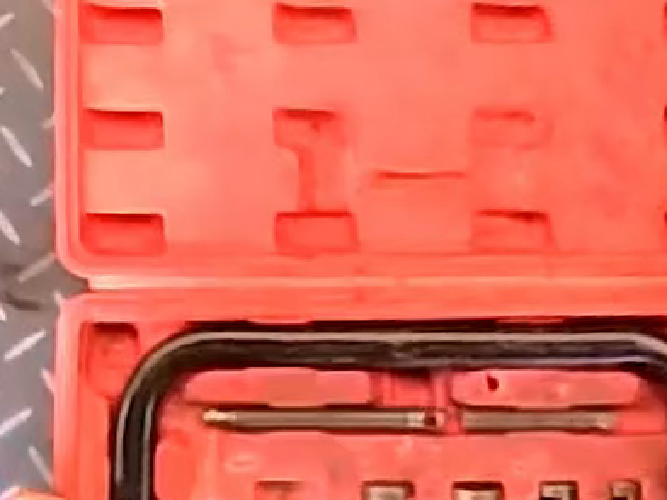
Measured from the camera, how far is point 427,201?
2.005 feet

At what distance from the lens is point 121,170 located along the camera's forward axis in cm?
59.8

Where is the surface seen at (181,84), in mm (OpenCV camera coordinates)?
(-74, -80, 598)

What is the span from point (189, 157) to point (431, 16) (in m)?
0.134

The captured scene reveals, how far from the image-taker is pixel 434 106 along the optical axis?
0.609 meters

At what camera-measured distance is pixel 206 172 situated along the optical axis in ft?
1.977

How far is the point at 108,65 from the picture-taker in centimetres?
59.3

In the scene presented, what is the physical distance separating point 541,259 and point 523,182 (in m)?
0.038

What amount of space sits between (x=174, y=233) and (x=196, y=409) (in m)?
0.085

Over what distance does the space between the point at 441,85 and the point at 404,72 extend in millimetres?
19

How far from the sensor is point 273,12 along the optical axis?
59.8 centimetres

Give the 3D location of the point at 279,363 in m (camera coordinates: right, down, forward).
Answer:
(-0.026, 0.054, 0.601)

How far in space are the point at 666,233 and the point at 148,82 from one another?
260mm

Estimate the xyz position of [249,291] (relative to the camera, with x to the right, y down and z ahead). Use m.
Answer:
(-0.041, 0.020, 0.600)

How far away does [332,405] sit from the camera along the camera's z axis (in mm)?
596

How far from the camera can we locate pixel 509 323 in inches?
23.86

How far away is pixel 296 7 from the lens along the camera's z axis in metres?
0.599

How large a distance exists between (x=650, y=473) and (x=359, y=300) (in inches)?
6.31
